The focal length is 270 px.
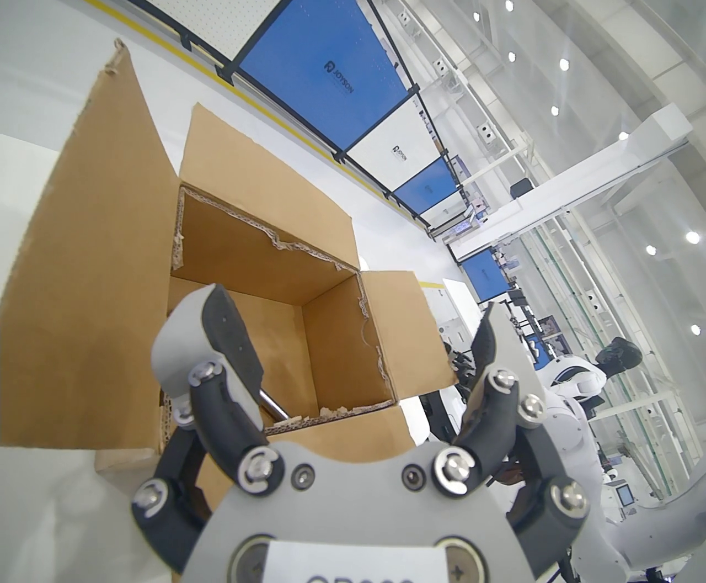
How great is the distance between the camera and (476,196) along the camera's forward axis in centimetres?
616.2

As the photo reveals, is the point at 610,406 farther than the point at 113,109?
Yes

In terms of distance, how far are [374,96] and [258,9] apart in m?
1.223

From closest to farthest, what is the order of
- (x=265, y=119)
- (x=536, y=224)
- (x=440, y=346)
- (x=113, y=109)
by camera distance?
(x=113, y=109), (x=440, y=346), (x=265, y=119), (x=536, y=224)

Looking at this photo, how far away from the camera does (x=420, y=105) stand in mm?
2780

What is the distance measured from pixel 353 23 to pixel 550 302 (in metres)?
7.749

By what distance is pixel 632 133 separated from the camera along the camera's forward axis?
15.640 ft

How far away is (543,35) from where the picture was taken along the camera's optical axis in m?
5.345

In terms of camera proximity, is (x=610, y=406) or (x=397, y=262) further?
(x=610, y=406)

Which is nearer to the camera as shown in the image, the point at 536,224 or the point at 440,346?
the point at 440,346

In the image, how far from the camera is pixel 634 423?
232.40 inches

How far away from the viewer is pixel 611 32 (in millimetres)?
4488

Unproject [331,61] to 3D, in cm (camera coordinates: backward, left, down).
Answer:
(-207.3, 24.2, -188.7)

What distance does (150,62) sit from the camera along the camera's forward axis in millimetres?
1318

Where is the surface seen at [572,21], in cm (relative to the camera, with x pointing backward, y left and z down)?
(-484.2, -452.8, -576.4)

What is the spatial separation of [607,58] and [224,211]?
28.461ft

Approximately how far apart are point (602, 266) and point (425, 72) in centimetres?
633.4

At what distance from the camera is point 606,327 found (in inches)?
252.04

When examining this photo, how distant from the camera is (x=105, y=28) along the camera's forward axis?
1149 millimetres

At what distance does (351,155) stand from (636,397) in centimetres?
854.3

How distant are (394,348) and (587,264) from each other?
8.548 m

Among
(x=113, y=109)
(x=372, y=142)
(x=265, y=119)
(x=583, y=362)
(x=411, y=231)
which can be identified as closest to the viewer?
(x=113, y=109)

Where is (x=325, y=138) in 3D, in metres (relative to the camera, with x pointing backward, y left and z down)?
(-2.786, 0.377, -1.645)
